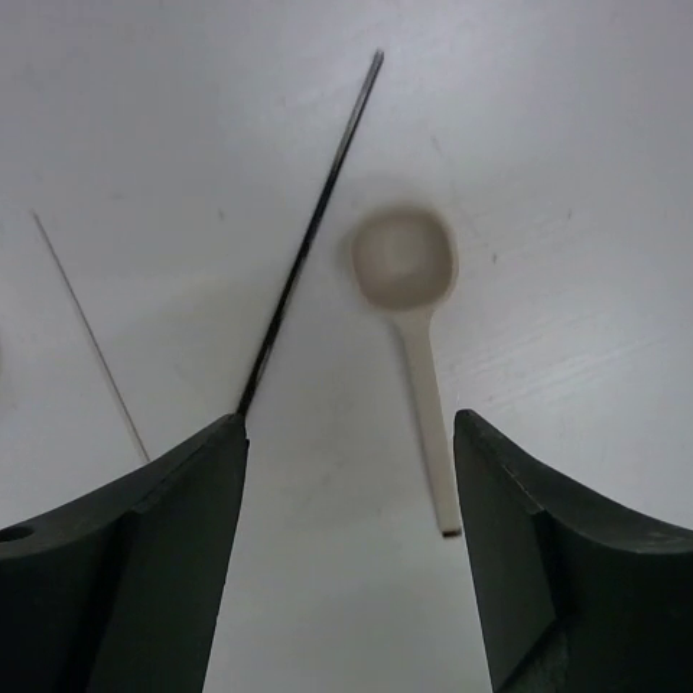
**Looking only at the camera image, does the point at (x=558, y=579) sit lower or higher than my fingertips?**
lower

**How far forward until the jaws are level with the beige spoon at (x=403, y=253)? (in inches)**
4 inches

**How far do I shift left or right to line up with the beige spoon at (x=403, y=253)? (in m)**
right: 0.02 metres

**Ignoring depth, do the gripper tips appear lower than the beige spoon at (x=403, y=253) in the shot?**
yes

